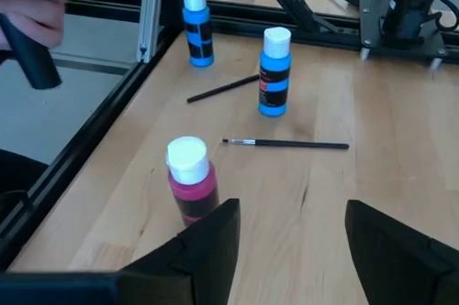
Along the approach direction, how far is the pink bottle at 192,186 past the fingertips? Around 9.1 centimeters to go.
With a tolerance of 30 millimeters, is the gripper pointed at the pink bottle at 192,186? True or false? false
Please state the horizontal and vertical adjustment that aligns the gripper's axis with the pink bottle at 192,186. The gripper should go 6.3 centimeters to the left and 3.3 centimeters down.
